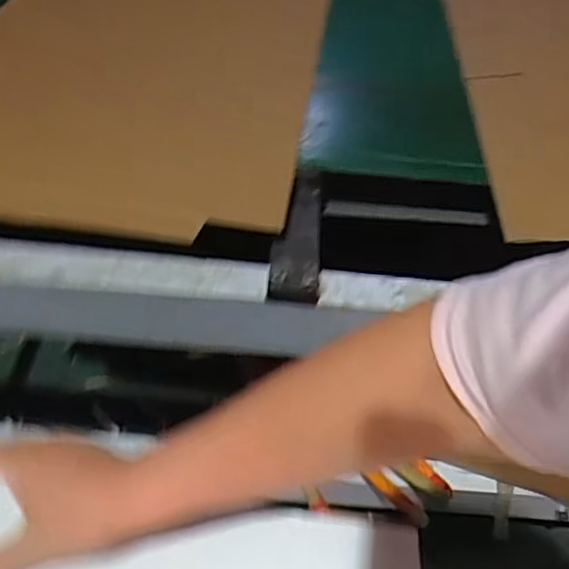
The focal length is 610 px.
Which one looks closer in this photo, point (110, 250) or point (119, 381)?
point (110, 250)

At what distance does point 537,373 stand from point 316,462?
0.13 meters

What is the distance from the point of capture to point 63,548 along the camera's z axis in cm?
39.0

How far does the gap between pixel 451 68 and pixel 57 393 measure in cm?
118.3

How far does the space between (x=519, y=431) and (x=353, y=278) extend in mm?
464

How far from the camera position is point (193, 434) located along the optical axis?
0.35 m

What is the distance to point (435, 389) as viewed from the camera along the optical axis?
317 millimetres

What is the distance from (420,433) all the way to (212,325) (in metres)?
0.47

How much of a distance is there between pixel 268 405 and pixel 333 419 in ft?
0.12

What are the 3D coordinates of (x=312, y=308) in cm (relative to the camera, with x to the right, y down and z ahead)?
(3.4, 2.8, 72.4)

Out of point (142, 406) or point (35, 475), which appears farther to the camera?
point (142, 406)

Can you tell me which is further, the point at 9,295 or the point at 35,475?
the point at 9,295

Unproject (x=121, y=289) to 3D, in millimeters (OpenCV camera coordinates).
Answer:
(-191, 5, 716)

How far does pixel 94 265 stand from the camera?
731mm

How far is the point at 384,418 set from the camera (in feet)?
1.05

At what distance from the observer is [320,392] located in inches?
12.95

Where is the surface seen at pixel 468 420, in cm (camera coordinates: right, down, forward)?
(9.4, 6.9, 31.4)

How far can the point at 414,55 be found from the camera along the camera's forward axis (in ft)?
4.42

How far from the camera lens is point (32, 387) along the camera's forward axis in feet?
4.78

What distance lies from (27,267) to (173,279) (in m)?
0.17

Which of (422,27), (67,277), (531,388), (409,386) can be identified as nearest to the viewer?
(531,388)

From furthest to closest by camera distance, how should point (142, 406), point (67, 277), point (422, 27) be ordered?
point (142, 406)
point (422, 27)
point (67, 277)

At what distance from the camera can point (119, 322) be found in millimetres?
763
